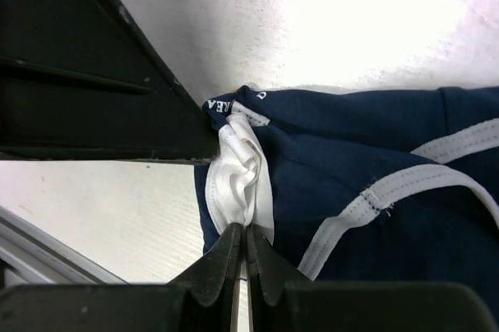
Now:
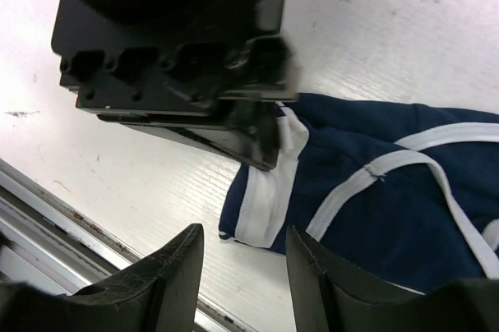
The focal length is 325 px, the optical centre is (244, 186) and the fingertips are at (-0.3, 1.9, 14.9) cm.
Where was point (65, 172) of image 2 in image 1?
[24, 197]
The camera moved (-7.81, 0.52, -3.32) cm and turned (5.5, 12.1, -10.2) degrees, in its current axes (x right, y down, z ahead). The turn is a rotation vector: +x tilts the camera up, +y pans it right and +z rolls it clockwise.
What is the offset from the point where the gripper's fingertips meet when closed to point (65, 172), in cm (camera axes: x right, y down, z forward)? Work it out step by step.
Match in image 1: (24, 197)
Lens distortion: small
With the camera's turn undone = (24, 197) rotated by (-5.5, -12.1, 10.2) degrees = (-96, 180)
Disparity in x = -96 - 65 = -161 px
Pixels from centre = -96 - 244 = -340 px
Depth = (focal length × move right - pixels from centre × move ahead) / disparity = (325 × (-7.81) - (-340) × (-3.32)) / (-161) = (-2538.25 - 1128.8) / (-161) = -3667.05 / (-161) = 22.8 cm
Right of the camera ≈ -12.7 cm
Down from the camera ≈ -0.9 cm
Offset = (right, down, depth) - fingertips = (-12.7, -0.9, 22.8) - (-0.3, 1.9, 14.9) = (-12.4, -2.8, 7.9) cm
If I closed now, would that point be between the fingertips? no
